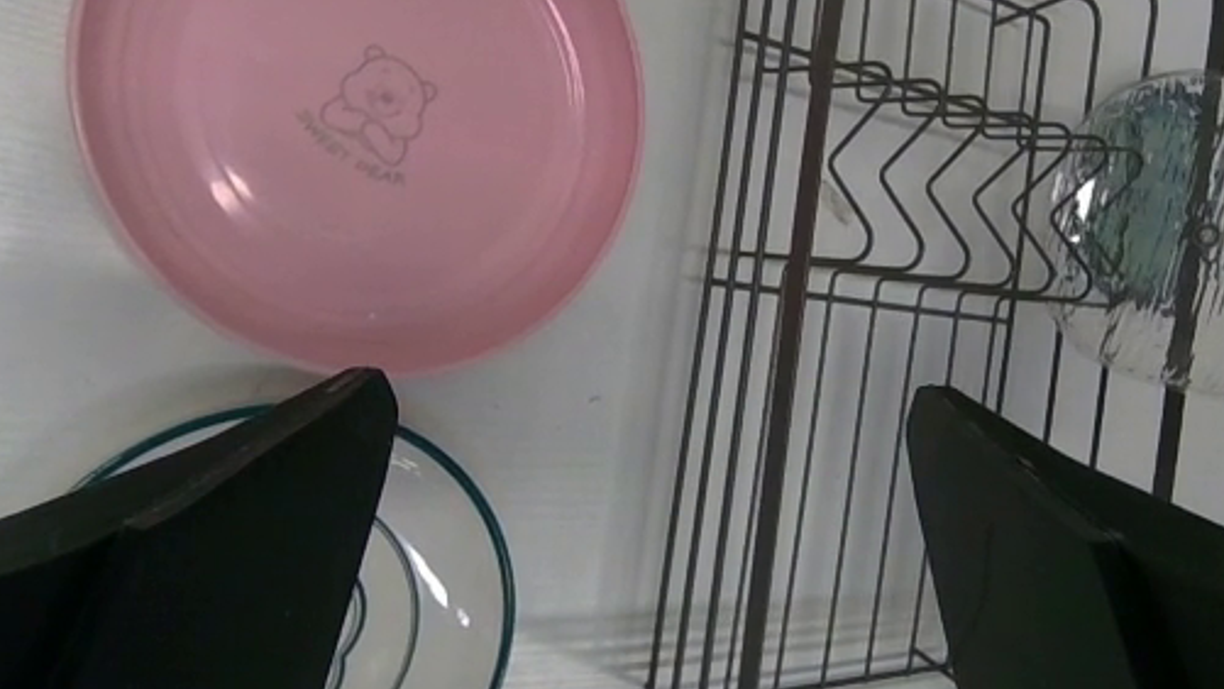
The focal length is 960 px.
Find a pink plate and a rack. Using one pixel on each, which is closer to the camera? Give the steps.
Pink plate: at (355, 74), depth ≈ 34.5 cm
Rack: at (936, 23), depth ≈ 51.4 cm
Compare the depths: 34.5 < 51.4
Answer: pink plate
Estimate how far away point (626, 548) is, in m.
0.429
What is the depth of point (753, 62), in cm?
45.0
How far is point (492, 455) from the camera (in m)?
0.390
